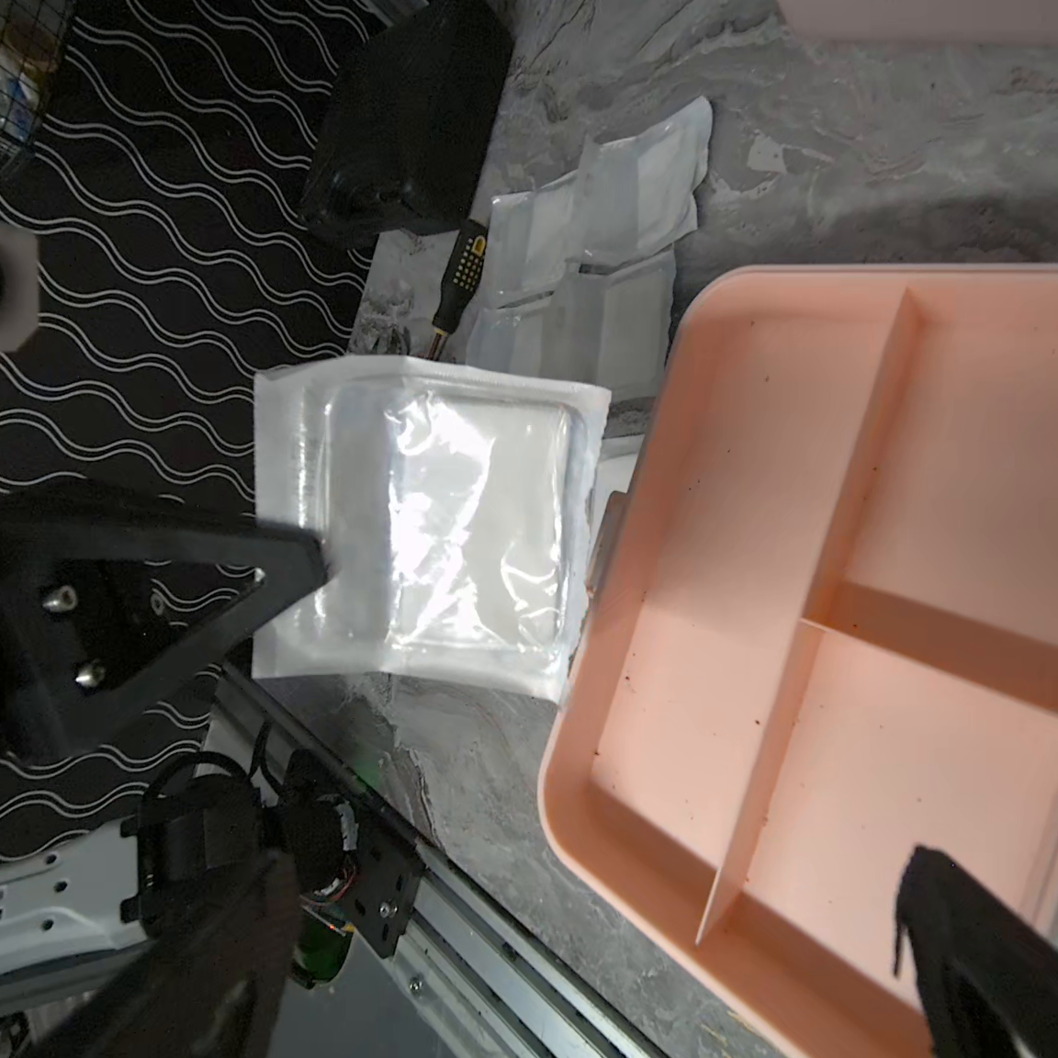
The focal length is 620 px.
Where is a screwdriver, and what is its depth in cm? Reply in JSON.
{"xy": [471, 239], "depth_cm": 53.6}
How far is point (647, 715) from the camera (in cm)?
24.9
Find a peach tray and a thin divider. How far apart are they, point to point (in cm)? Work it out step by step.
Peach tray: pixel (930, 442), depth ≈ 20.2 cm
Thin divider: pixel (906, 323), depth ≈ 20.5 cm
Offset across the image ≈ 3.8 cm
Depth offset = 20.5 - 20.2 = 0.3 cm
Total distance = √(offset across the image² + depth offset²) = √(3.8² + 0.3²) = 3.8 cm
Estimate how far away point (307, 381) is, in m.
0.173
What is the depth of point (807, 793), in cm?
20.6
